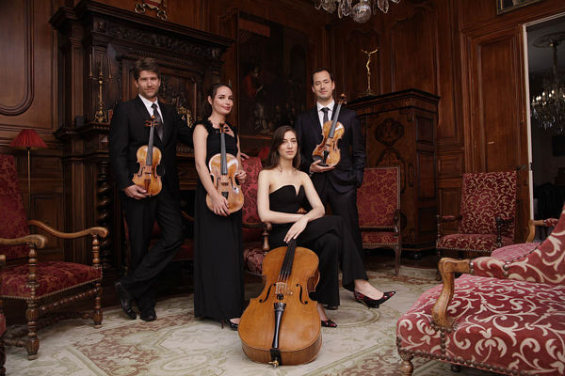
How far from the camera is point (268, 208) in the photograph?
2719 millimetres

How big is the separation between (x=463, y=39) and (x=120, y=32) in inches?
184

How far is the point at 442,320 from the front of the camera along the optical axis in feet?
4.54

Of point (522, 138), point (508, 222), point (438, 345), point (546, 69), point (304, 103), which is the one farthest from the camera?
point (546, 69)

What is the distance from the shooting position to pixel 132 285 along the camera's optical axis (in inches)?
113

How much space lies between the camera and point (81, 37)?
483cm

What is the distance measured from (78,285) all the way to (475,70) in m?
5.58

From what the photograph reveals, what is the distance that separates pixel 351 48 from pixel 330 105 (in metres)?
4.61

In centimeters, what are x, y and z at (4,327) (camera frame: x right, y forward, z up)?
(-119, 173, -60)

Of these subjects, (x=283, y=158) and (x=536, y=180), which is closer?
(x=283, y=158)

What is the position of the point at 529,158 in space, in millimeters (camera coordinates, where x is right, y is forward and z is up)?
(3192, 5234, 383)

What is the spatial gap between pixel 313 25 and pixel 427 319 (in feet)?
22.9

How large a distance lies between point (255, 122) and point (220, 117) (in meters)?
3.82

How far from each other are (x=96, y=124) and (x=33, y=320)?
2477mm

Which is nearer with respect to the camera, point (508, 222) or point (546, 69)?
point (508, 222)

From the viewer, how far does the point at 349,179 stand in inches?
124

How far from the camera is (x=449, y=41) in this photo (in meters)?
6.01

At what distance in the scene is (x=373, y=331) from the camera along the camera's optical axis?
250cm

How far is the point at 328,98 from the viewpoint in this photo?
3170mm

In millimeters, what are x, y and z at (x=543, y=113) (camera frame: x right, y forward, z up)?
(4948, 7676, 1418)

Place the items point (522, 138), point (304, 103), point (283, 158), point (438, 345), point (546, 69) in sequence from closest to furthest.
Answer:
point (438, 345) → point (283, 158) → point (522, 138) → point (304, 103) → point (546, 69)

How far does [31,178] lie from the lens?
467 centimetres

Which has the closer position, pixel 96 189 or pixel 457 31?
pixel 96 189
